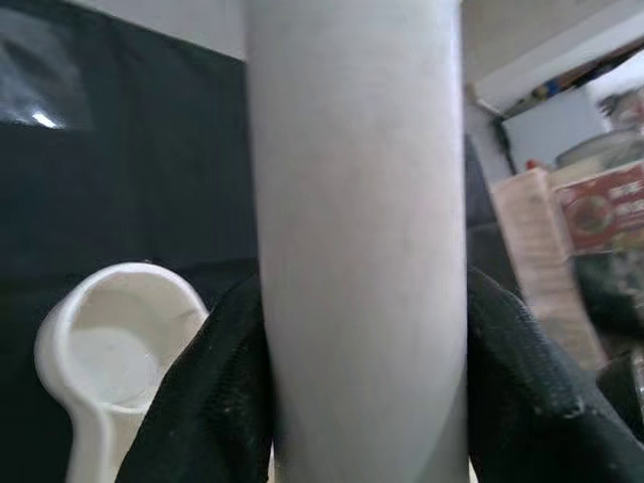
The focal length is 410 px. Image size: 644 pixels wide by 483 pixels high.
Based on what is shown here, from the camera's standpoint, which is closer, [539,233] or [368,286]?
[368,286]

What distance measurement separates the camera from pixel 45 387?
15.9 centimetres

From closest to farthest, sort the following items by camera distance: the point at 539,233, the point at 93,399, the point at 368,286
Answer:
the point at 368,286
the point at 93,399
the point at 539,233

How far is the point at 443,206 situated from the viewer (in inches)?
2.42

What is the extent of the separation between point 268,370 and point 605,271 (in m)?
1.00

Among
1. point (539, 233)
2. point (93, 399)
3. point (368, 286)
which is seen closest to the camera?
point (368, 286)

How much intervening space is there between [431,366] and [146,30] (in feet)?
0.85

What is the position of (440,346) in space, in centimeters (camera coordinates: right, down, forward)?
(1.8, 1.7, 6.2)

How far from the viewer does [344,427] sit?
0.06 metres

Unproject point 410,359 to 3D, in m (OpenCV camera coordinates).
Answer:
(0.013, 0.018, 0.060)

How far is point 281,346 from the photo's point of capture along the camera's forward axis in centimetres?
6.6

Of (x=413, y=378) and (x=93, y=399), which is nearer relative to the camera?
(x=413, y=378)

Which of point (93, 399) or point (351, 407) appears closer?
point (351, 407)

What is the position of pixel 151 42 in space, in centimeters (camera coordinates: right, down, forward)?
(-10.3, -11.6, 24.2)

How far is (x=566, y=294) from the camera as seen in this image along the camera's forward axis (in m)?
0.89

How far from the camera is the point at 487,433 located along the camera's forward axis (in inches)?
2.54

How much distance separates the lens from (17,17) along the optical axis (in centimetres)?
19.0

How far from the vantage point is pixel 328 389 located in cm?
6.2

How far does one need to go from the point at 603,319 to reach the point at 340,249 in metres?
1.03

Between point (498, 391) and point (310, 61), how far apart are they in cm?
5.6

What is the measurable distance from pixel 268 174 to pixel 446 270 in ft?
0.10

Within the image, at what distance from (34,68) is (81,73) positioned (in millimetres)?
20

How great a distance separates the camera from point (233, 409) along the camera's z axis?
59mm
